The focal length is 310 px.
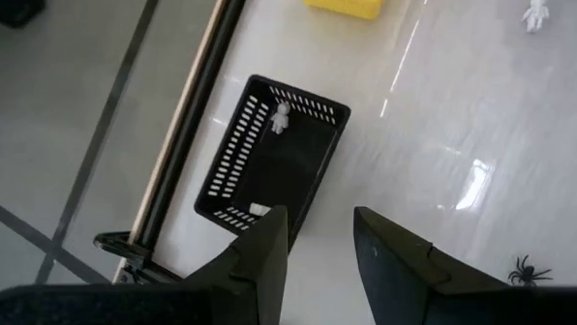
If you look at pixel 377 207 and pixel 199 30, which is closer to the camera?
pixel 377 207

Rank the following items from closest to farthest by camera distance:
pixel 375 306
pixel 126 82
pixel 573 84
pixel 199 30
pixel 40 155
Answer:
pixel 375 306 → pixel 573 84 → pixel 199 30 → pixel 126 82 → pixel 40 155

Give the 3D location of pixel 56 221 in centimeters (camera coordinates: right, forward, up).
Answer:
(-118.5, 160.2, -30.0)

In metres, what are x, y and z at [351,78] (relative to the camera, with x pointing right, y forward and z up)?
(0.071, 0.348, 0.093)

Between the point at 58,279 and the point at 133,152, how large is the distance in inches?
29.44

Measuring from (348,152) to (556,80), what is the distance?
20.5 centimetres

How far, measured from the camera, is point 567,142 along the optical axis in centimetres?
27.9

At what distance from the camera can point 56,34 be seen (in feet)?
5.815

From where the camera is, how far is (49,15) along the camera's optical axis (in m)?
1.806

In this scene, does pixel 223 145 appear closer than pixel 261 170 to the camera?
Yes

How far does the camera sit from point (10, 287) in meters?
1.657

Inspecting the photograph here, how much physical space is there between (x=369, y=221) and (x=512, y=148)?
0.915 ft

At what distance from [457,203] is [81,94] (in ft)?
6.186

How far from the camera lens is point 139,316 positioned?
36mm

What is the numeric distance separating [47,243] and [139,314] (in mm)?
2023

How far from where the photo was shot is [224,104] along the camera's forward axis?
0.394 m

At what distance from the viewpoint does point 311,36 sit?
36.9cm

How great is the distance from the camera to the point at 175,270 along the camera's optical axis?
38.5cm

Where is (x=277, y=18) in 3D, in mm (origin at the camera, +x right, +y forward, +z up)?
(-13, 386, 177)

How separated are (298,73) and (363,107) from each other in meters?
0.087

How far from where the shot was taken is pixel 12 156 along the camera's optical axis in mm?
1775

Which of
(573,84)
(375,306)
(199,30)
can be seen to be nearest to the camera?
(375,306)

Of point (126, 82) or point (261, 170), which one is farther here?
point (126, 82)
